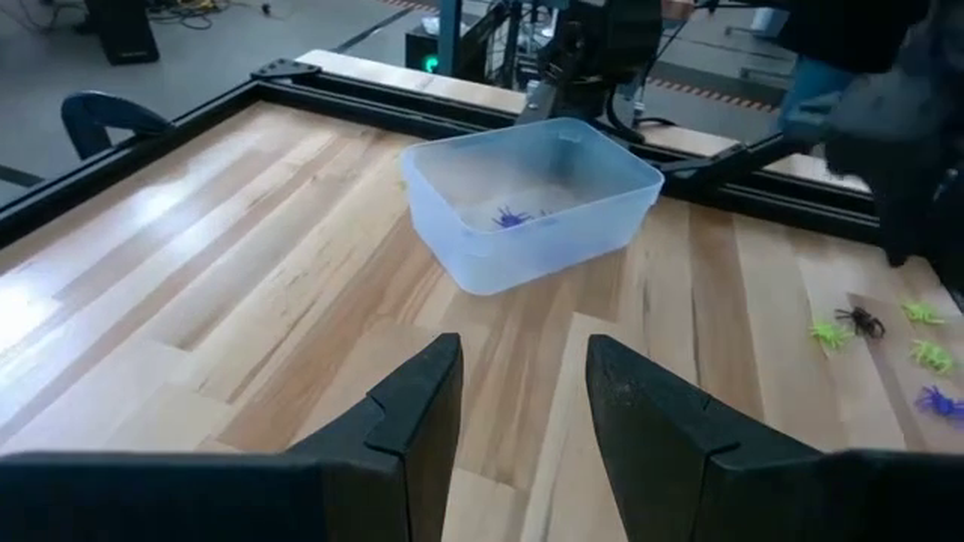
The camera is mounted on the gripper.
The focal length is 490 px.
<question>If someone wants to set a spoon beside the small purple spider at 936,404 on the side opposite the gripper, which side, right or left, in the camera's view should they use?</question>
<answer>right</answer>
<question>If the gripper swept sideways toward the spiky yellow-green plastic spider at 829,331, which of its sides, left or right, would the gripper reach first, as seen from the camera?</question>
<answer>left</answer>
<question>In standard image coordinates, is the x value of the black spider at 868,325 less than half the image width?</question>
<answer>no</answer>
